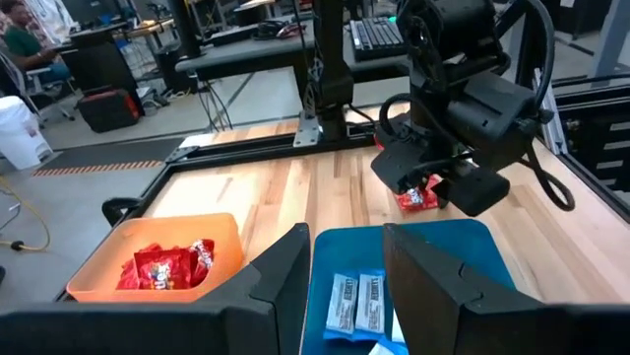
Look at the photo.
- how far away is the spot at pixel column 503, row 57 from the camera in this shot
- ~30.0 centimetres
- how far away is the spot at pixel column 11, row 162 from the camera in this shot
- ~322.8 centimetres
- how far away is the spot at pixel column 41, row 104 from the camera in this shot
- ~458.0 centimetres
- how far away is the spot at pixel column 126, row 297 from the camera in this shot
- ~35.0 centimetres
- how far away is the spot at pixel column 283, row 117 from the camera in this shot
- ~312.9 centimetres
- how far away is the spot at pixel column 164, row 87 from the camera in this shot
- ~477.8 centimetres
